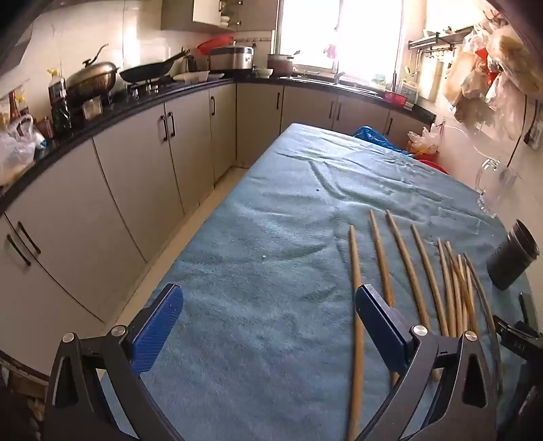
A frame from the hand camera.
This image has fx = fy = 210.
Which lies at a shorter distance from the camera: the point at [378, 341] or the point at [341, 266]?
The point at [378, 341].

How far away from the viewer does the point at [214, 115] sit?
1.154 m.

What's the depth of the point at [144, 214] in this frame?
0.852 m.

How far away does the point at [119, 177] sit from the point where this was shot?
0.641 m.

